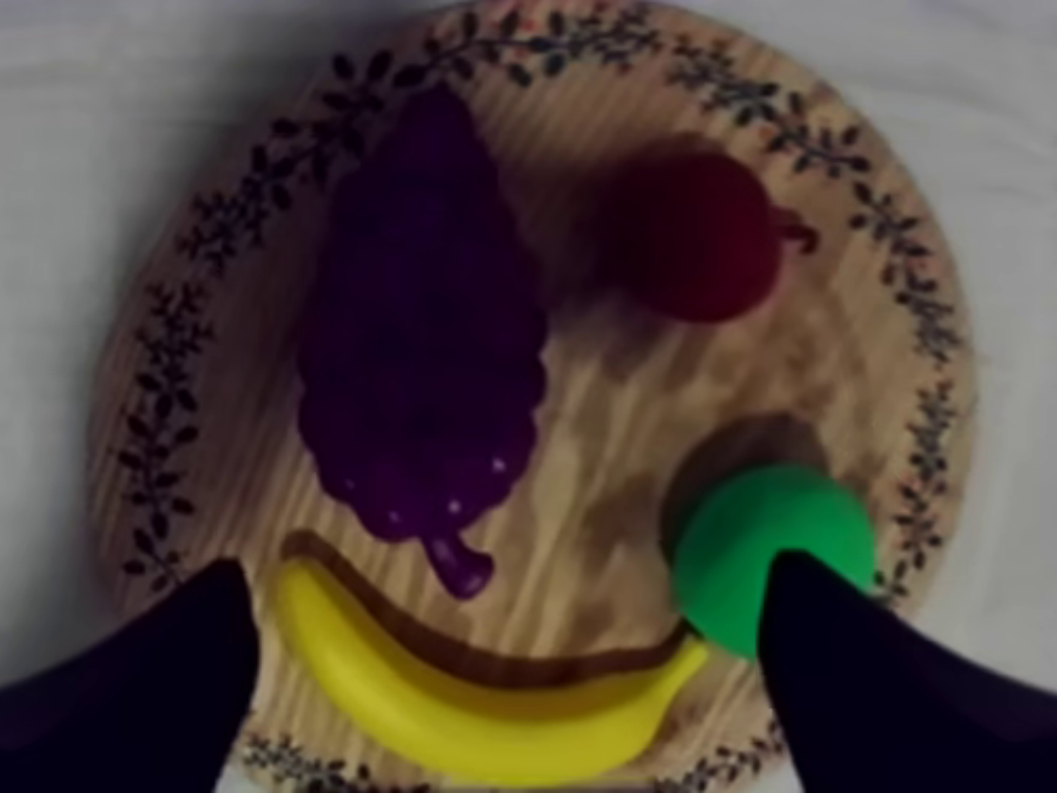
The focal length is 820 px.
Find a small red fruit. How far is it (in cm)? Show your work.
Position in the image: (697, 235)
Endpoints: (688, 153), (696, 322)
Size in pixels = sqrt((696 - 688)^2 + (322 - 153)^2) = 169 px
Physical size: about 4.5 cm
Depth = focal length * physical size / size in pixels = 820 * 4.5 / 169 = 21.8 cm
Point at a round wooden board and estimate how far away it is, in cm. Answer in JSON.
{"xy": [591, 422], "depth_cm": 25.3}
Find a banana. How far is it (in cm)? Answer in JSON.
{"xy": [486, 701], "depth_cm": 24.8}
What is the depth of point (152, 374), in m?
0.209
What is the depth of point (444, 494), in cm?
20.0
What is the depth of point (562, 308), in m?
0.240
